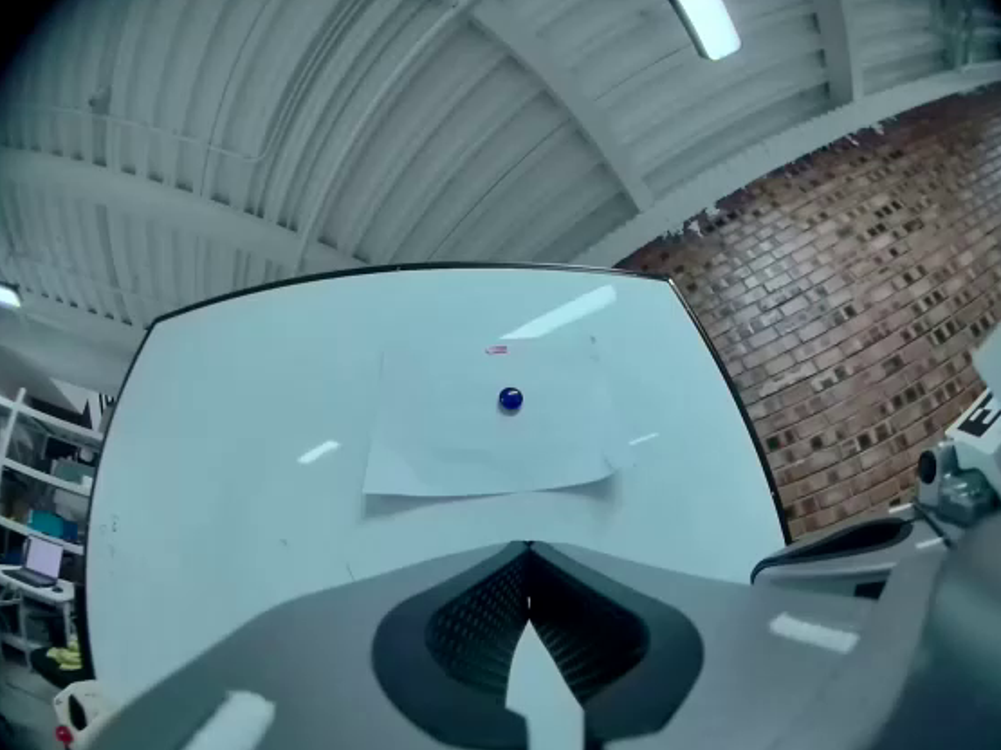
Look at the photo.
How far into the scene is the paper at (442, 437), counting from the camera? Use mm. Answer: approx. 303 millimeters
